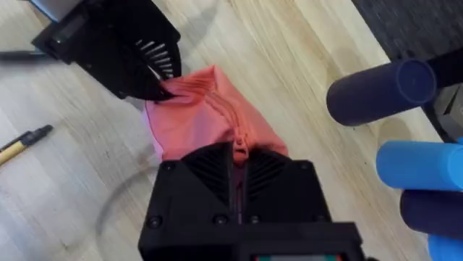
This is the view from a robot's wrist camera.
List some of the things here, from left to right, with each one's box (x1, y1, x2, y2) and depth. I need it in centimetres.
yellow and black pen: [0, 125, 53, 166]; 30.7 cm
dark navy cylinder: [326, 59, 436, 125]; 32.5 cm
blue cylinder: [376, 141, 463, 191]; 35.9 cm
dark navy cylinder: [400, 190, 463, 239]; 34.7 cm

